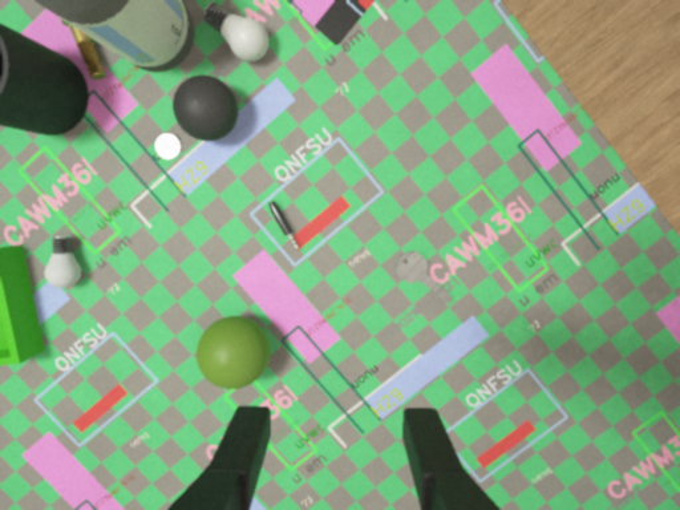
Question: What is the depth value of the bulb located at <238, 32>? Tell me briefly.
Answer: 12.5 inches or so.

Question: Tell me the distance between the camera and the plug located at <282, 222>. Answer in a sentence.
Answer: It's 13.9 inches away.

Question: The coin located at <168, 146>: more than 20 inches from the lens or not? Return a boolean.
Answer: false

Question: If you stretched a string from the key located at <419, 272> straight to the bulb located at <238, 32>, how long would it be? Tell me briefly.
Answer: Roughly 9.0 inches.

